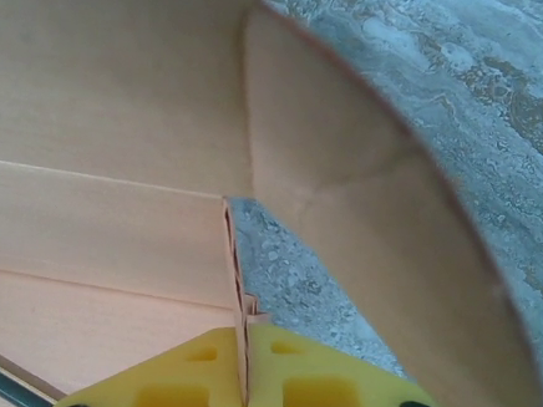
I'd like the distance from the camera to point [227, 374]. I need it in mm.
Approx. 74 mm.
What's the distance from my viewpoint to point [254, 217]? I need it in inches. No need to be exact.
Approx. 8 in.
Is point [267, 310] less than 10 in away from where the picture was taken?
Yes.
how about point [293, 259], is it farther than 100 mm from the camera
Yes.
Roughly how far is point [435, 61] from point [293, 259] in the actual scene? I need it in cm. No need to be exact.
Approx. 12 cm.
